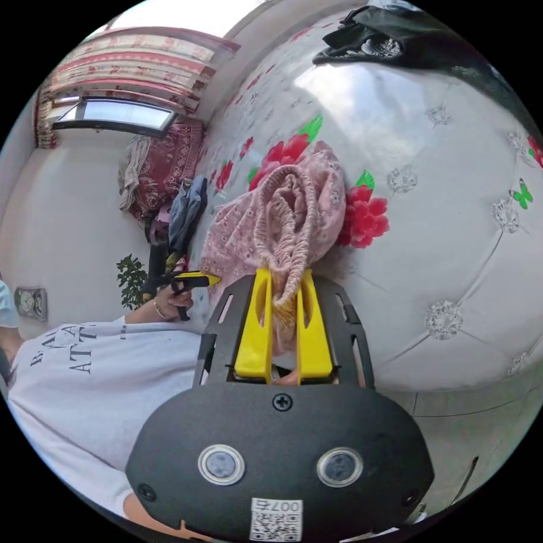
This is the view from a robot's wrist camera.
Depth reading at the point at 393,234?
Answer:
13.8cm
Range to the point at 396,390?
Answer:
11.2cm
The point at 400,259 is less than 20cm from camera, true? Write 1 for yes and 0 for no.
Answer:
1
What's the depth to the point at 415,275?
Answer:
11.8cm
